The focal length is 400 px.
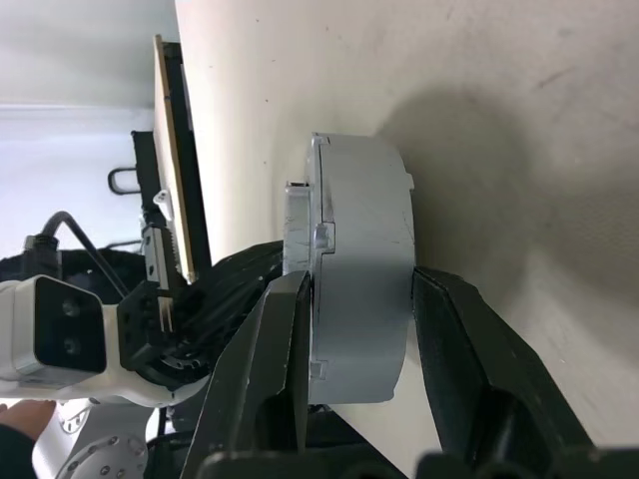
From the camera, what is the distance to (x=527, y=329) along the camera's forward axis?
10.6 centimetres

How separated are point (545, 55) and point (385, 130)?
0.066 metres

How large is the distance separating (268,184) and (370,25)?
169 millimetres

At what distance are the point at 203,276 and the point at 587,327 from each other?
0.508 feet

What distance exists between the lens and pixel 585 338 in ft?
0.303

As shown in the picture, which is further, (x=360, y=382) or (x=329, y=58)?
(x=329, y=58)

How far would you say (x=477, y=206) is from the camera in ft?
0.375

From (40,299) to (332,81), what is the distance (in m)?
0.160

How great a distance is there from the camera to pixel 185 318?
18.9 cm

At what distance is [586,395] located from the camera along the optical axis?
3.69 inches

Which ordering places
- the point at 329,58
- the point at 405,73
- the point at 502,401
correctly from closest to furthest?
1. the point at 502,401
2. the point at 405,73
3. the point at 329,58

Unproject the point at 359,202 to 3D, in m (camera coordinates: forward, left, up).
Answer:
(0.100, -0.012, 0.009)

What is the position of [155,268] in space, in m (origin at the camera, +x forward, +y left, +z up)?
(0.205, 0.083, -0.016)

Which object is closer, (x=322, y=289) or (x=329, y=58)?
(x=322, y=289)

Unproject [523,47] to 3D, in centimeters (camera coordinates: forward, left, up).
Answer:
(9.2, -5.0, 4.5)

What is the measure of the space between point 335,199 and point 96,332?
0.485ft

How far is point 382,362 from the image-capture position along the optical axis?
105mm

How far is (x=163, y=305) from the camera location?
19.1 centimetres

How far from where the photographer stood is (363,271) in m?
0.095

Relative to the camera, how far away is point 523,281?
0.105m

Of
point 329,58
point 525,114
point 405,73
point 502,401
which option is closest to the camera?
point 502,401

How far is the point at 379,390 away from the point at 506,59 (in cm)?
9.4
